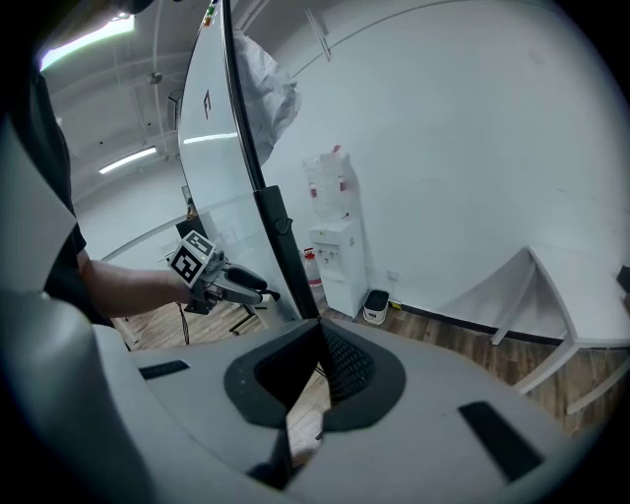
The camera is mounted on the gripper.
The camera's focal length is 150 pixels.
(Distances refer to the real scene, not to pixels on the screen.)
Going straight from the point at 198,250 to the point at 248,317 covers 152 centimeters.
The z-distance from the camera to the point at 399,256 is 100 centimeters.
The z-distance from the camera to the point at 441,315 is 92 centimeters.
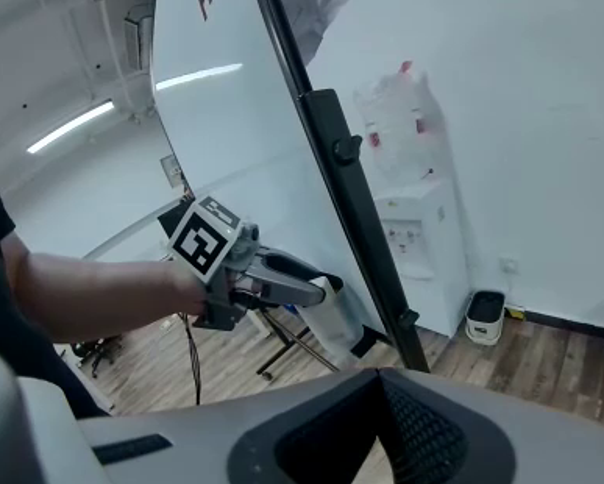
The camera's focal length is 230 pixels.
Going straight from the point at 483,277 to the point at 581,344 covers 63 centimeters.
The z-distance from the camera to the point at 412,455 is 6 centimeters.
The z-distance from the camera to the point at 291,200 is 34 centimeters.
